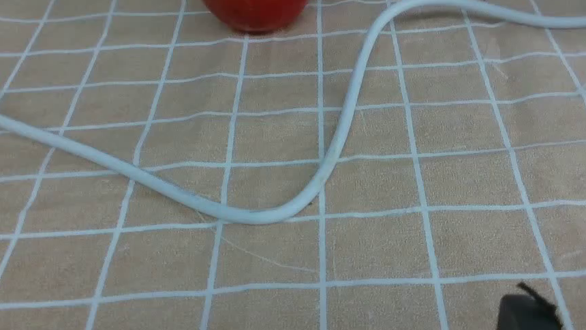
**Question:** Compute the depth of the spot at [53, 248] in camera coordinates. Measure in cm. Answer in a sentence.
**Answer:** In this image, the depth of the spot at [53, 248] is roughly 26.7 centimetres.

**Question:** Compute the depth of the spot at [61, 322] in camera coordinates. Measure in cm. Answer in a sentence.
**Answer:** In this image, the depth of the spot at [61, 322] is roughly 24.0 centimetres.

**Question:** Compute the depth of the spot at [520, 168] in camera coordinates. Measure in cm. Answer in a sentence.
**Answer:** In this image, the depth of the spot at [520, 168] is roughly 29.5 centimetres.

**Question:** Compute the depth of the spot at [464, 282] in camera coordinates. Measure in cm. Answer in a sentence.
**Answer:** In this image, the depth of the spot at [464, 282] is roughly 24.6 centimetres.

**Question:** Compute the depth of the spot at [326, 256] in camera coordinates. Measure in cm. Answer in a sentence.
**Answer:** In this image, the depth of the spot at [326, 256] is roughly 25.9 centimetres.

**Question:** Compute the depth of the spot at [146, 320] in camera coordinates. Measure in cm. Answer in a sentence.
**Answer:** In this image, the depth of the spot at [146, 320] is roughly 23.9 centimetres.

